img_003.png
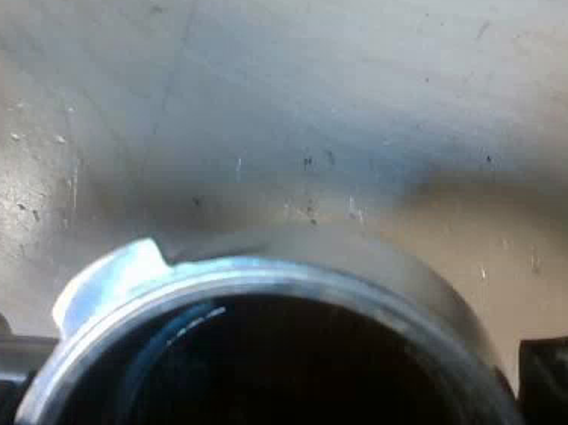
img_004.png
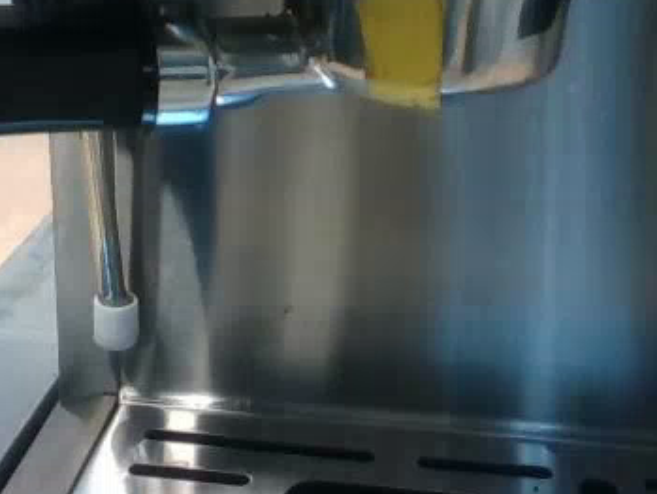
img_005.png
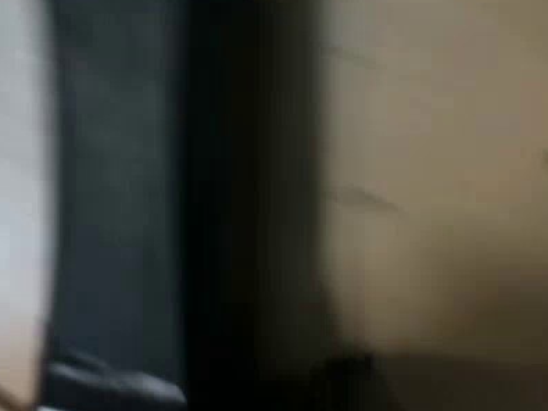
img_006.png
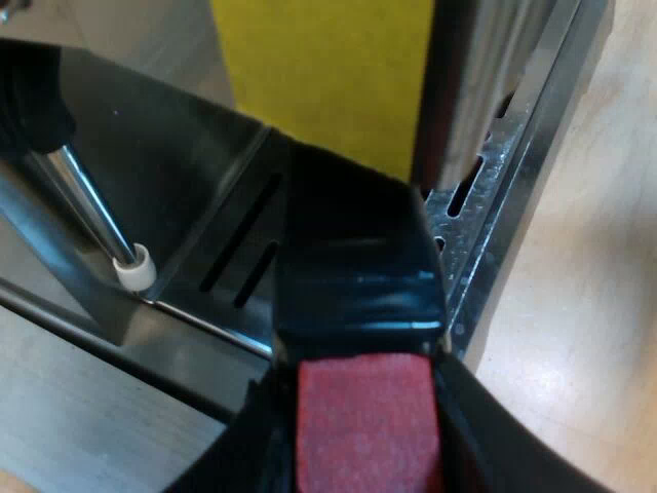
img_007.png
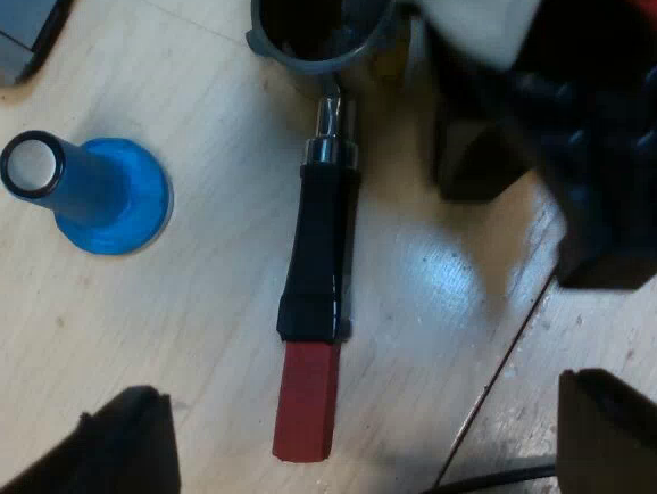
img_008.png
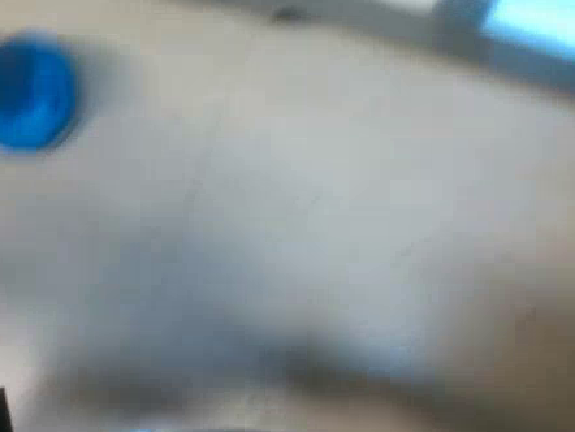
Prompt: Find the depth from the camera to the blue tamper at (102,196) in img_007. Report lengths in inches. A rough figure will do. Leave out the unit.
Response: 11

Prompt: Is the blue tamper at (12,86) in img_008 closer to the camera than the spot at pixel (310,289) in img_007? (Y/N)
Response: N

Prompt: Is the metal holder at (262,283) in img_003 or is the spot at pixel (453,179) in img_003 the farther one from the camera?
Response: spot at pixel (453,179) in img_003

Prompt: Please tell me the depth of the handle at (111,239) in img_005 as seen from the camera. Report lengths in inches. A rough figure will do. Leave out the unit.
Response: 4

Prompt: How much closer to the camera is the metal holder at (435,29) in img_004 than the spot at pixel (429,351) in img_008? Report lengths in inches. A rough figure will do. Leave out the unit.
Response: 3

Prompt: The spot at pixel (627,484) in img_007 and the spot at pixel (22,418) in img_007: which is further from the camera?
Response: spot at pixel (22,418) in img_007

